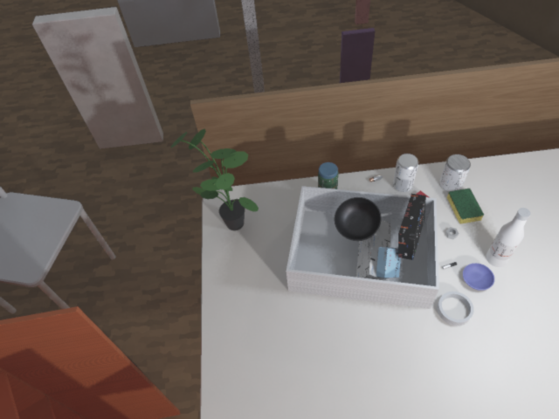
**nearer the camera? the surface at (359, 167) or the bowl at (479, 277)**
the bowl at (479, 277)

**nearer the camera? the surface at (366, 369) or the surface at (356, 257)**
the surface at (366, 369)

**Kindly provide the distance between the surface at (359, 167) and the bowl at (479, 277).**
around 0.78 m

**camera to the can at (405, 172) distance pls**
around 1.45 m

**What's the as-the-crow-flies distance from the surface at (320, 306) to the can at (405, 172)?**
around 0.50 m

